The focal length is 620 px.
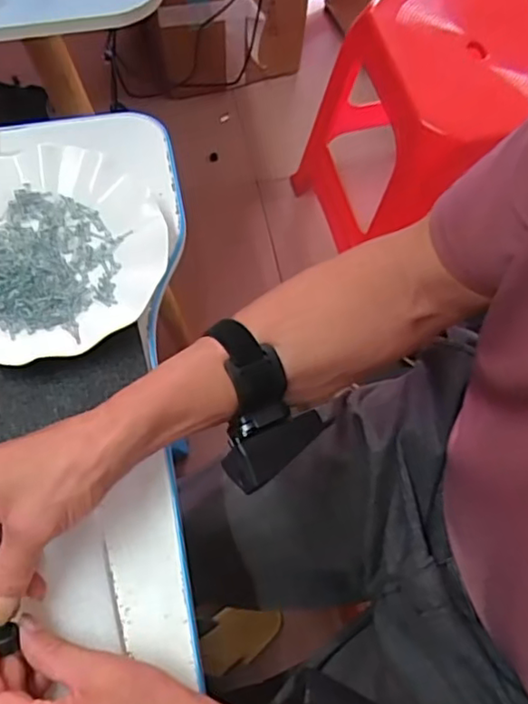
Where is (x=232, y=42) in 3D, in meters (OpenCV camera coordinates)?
(-0.068, -0.659, 1.286)

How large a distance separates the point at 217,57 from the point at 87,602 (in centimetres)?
118.7

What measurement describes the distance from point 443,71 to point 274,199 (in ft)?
1.657

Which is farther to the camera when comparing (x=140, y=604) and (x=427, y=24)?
(x=427, y=24)

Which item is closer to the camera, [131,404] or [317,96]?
[131,404]

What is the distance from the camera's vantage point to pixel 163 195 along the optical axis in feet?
1.722

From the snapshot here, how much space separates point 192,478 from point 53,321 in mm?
208

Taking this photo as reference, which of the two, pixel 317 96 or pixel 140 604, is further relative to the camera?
pixel 317 96

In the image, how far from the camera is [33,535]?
0.337 m

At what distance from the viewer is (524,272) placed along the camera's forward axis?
1.158 feet

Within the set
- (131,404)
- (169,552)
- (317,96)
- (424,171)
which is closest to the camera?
(131,404)

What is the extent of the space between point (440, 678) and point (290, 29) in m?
1.331

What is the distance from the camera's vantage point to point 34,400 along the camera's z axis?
1.408 ft

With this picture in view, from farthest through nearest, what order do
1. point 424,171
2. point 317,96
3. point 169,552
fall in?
point 317,96 > point 424,171 > point 169,552

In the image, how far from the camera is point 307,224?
129.1 cm

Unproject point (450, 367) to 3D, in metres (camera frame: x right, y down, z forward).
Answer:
(0.164, 0.013, 0.550)

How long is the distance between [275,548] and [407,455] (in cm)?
14.3

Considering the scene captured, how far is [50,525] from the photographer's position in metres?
0.339

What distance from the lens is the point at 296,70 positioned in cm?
150.1

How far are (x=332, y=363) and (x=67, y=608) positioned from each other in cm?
23.2

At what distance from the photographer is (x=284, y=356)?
1.323ft

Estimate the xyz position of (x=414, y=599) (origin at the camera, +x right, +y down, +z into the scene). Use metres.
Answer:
(0.115, 0.189, 0.483)

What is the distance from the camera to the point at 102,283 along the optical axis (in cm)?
46.6
